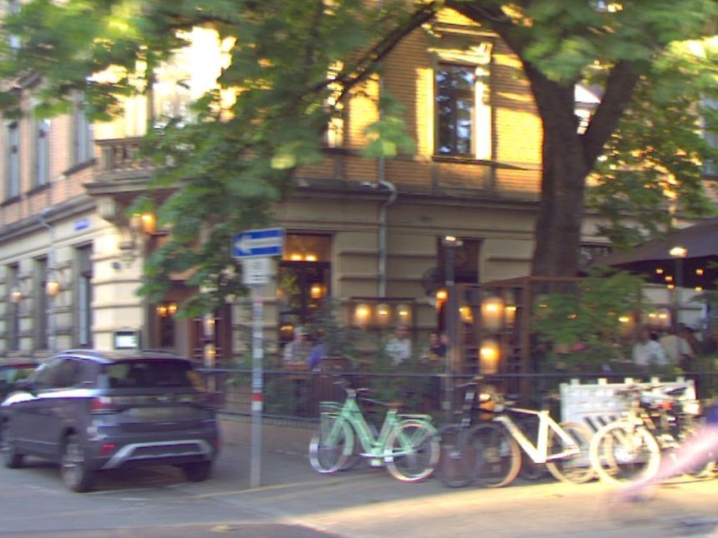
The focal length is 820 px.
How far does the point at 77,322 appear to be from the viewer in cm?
1790

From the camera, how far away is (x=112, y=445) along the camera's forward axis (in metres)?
8.59

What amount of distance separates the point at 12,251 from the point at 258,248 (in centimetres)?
1352

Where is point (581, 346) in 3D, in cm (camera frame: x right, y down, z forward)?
(281, 97, 1077)

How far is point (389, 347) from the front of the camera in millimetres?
11823

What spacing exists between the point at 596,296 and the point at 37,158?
1504 cm

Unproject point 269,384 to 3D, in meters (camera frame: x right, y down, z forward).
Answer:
(-1.37, 1.69, 12.38)

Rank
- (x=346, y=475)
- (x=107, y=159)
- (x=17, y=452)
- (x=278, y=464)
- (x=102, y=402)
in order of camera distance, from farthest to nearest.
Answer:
(x=107, y=159), (x=17, y=452), (x=278, y=464), (x=346, y=475), (x=102, y=402)

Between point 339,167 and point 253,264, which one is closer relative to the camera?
point 253,264

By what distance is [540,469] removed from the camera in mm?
9590

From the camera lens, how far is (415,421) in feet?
32.8

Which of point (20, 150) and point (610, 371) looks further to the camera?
point (20, 150)

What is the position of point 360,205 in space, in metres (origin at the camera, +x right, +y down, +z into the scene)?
(0.00, -1.23, 17.03)

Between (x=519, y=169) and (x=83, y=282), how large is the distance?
10051mm

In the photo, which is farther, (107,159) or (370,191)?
(370,191)

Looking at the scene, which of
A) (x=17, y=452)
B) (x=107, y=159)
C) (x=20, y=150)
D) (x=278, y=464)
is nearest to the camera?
(x=278, y=464)

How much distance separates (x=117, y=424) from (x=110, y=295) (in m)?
7.93

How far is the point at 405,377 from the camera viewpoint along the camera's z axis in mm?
10635

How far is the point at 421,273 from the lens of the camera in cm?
1760

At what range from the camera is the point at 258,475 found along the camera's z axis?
942 centimetres

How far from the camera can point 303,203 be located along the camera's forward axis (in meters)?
16.5

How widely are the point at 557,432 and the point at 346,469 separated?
8.29ft

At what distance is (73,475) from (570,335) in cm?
630
